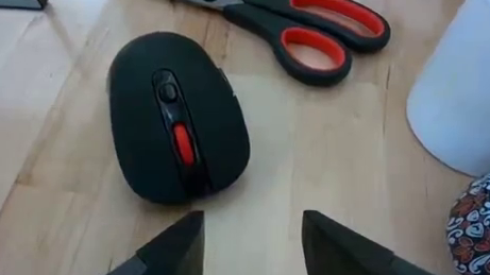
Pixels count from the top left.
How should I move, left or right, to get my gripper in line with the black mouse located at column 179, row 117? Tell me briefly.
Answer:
Looks like left.
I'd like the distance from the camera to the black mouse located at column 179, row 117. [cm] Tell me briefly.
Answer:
Roughly 15.1 centimeters from the viewpoint.
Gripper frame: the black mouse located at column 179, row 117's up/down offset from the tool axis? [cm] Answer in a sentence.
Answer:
Moving 2.4 centimeters up aligns it.
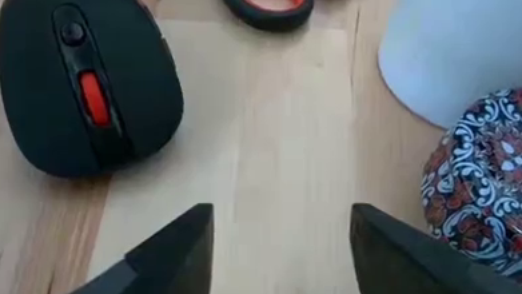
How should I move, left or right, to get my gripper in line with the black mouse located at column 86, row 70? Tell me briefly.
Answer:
Looks like left.
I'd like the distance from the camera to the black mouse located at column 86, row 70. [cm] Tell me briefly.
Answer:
Roughly 14.6 centimeters from the viewpoint.
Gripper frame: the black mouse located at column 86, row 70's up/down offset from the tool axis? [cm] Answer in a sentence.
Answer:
Moving 3.0 centimeters up aligns it.
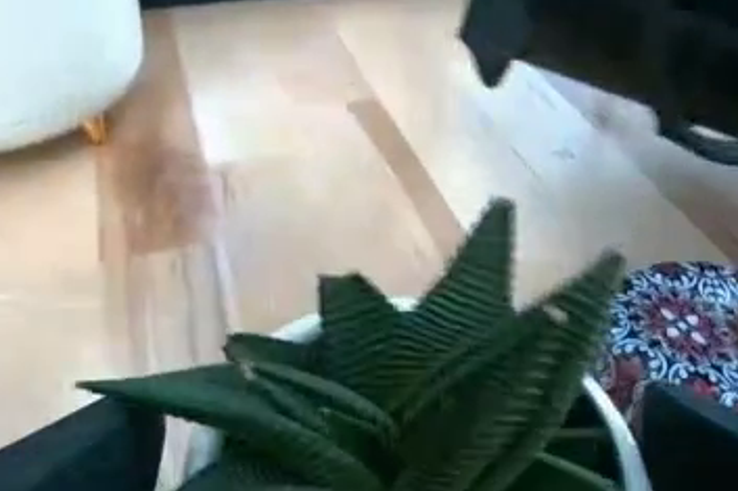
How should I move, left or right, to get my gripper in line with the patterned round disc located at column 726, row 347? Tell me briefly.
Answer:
Looks like right.
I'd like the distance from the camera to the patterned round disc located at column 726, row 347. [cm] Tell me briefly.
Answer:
Roughly 16.7 centimeters from the viewpoint.
